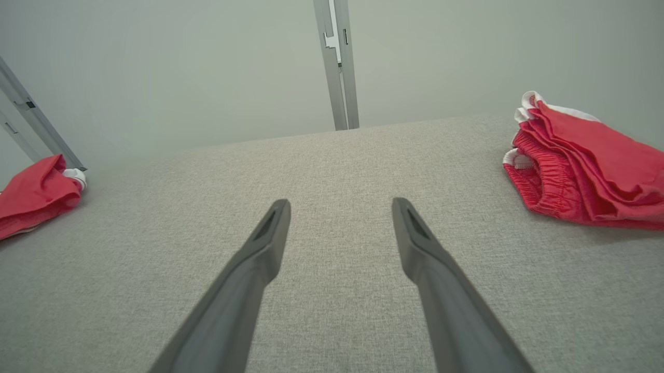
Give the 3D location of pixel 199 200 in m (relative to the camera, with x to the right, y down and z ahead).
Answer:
(-0.173, 0.019, 0.333)

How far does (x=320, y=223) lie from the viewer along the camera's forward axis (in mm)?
264

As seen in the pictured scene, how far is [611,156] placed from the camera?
0.222m

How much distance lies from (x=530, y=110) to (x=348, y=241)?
236mm

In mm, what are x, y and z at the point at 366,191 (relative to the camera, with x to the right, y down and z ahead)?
(40, 6, 293)

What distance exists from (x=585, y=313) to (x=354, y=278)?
16.1 cm

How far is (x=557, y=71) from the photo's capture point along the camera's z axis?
0.632 meters

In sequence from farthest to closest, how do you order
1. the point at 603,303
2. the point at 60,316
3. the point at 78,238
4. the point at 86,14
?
the point at 86,14
the point at 78,238
the point at 60,316
the point at 603,303

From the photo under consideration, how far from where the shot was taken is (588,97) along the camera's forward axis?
660 mm

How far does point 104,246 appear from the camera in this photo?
292 mm

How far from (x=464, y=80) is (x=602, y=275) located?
2.034ft

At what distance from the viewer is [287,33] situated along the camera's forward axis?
2.110ft

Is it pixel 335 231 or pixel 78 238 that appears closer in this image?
pixel 335 231

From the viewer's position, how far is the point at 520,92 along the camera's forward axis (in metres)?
0.673

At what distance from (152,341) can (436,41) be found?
76.2cm

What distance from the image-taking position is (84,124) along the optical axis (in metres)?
0.824

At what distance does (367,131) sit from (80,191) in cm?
51.1

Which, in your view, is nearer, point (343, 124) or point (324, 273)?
point (324, 273)

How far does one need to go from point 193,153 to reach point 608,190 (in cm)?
57.5

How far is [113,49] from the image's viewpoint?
0.685m

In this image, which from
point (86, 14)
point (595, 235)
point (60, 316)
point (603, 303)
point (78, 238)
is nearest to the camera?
point (603, 303)

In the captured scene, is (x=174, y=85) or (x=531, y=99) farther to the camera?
(x=174, y=85)

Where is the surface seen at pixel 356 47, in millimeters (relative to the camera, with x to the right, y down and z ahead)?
(64, -357, 652)
